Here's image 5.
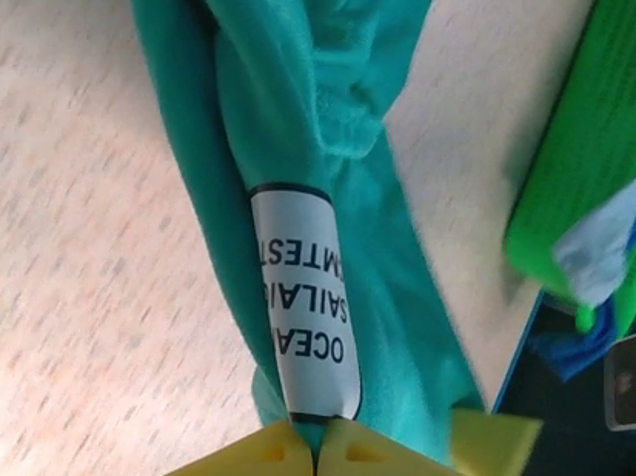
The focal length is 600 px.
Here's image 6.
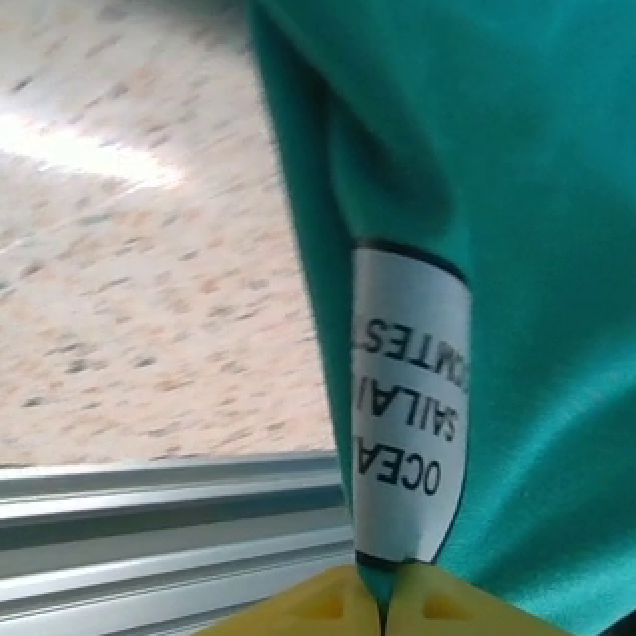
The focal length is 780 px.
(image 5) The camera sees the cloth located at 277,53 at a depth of eleven centimetres.
